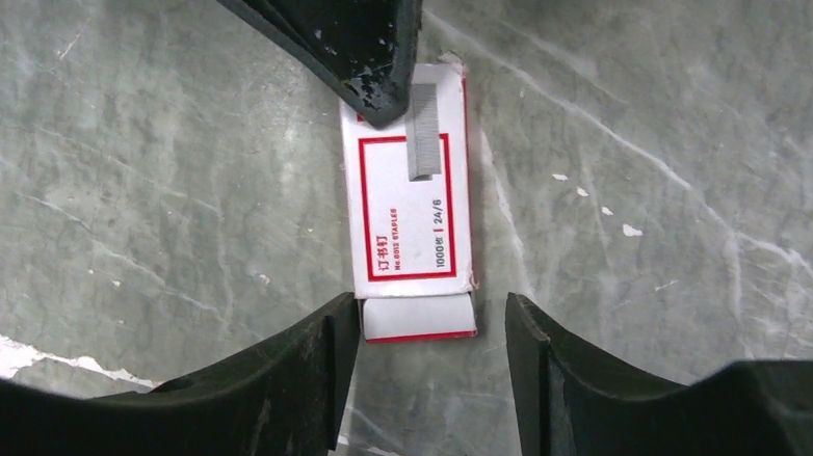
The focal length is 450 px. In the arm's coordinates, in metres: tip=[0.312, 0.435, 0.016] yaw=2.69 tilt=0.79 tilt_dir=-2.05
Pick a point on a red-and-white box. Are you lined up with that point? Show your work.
Red-and-white box: pixel (409, 213)
Going straight down, the gripper lands at: (431, 303)
Error right in the picture ≈ -0.007 m
Error up in the picture ≈ 0.030 m
Picture right, in the arm's axes = (cos(yaw), sin(yaw)) = (cos(2.69), sin(2.69)) = (-0.900, 0.436)
Picture up, in the arm's axes = (-sin(yaw), cos(yaw)) = (-0.436, -0.900)
Move = error right × picture right + error up × picture up = -0.007 × (-0.900, 0.436) + 0.030 × (-0.436, -0.900) = (-0.007, -0.030) m
Goal = tip + move = (0.312, 0.435) + (-0.007, -0.030) = (0.305, 0.405) m
Distance to move = √((-0.007)² + (-0.030)²) = 0.031 m
Lined up (within 0.02 m)? 0.031 ≥ 0.02, so no
